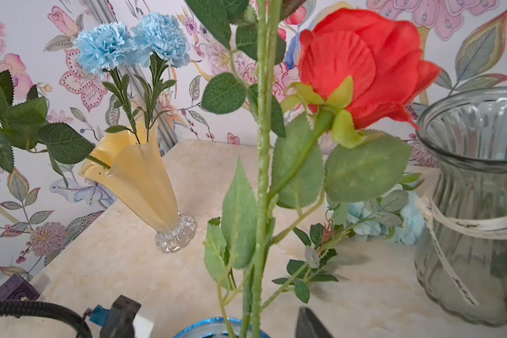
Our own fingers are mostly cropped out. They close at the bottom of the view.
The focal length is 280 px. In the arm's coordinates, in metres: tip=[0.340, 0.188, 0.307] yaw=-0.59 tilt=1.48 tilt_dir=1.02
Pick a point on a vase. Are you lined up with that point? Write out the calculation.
Vase: pixel (478, 127)
Going straight down, the gripper lands: below the picture
Gap right in the picture ≈ 0.214 m
Gap up in the picture ≈ 0.180 m
Picture right, in the arm's axes = (cos(yaw), sin(yaw)) = (cos(-0.59), sin(-0.59)) = (0.831, -0.556)
Picture up, in the arm's axes = (-sin(yaw), cos(yaw)) = (0.556, 0.831)
Move = gap right · picture right + gap up · picture up = 0.214 · (0.831, -0.556) + 0.180 · (0.556, 0.831) = (0.278, 0.031) m
New position = tip + move = (0.340, 0.188) + (0.278, 0.031) = (0.618, 0.219) m
Distance to move = √(0.278² + 0.031²) = 0.280 m
Lined up (within 0.02 m)? 0.280 ≥ 0.02, so no
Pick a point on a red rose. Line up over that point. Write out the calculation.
Red rose: pixel (366, 47)
Going straight down, the gripper lands: below the picture
Gap right in the picture ≈ 0.100 m
Gap up in the picture ≈ 0.109 m
Picture right, in the arm's axes = (cos(yaw), sin(yaw)) = (cos(-0.59), sin(-0.59)) = (0.831, -0.556)
Picture up, in the arm's axes = (-sin(yaw), cos(yaw)) = (0.556, 0.831)
Move = gap right · picture right + gap up · picture up = 0.100 · (0.831, -0.556) + 0.109 · (0.556, 0.831) = (0.144, 0.035) m
New position = tip + move = (0.340, 0.188) + (0.144, 0.035) = (0.484, 0.223) m
Distance to move = √(0.144² + 0.035²) = 0.148 m
Lined up to begin with (within 0.02 m)? 0.148 ≥ 0.02, so no
